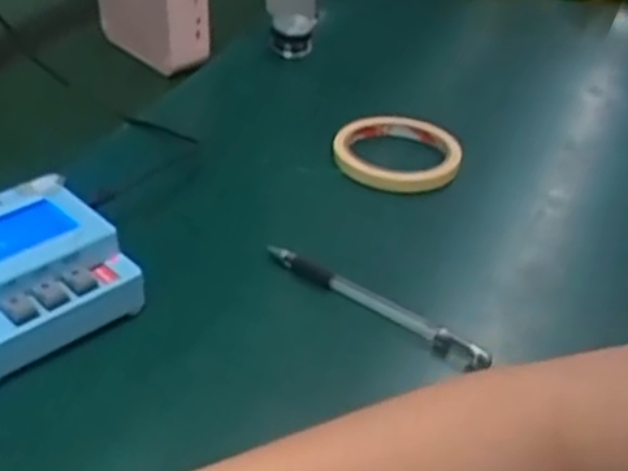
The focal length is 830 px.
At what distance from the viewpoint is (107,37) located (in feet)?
2.678

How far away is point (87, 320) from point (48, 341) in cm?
2.3

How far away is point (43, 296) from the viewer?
0.445m

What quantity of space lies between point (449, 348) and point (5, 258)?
0.247 metres

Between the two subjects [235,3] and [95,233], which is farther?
[235,3]

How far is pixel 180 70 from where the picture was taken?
75.1 centimetres

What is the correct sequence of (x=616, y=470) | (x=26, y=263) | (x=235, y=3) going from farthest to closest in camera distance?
(x=235, y=3) > (x=26, y=263) > (x=616, y=470)

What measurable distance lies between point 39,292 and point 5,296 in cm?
1.7

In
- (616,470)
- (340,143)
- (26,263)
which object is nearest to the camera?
(616,470)

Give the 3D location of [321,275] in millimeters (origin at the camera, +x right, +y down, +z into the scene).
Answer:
(5, 24, 505)

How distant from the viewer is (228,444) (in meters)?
0.619

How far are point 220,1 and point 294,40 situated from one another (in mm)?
379

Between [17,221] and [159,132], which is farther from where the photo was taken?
[159,132]

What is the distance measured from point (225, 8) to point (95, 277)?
720mm

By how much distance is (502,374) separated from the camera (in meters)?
0.356

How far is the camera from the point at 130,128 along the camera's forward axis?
0.661 metres

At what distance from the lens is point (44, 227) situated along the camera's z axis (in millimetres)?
475

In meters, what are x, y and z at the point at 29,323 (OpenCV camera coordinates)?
(-0.148, 0.046, 0.434)

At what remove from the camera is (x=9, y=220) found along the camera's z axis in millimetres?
478

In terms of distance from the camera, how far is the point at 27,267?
444mm

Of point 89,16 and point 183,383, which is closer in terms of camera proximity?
point 183,383

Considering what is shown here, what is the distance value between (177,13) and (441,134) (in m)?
0.259

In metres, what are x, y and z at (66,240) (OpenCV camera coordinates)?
(-0.137, 0.003, 0.466)
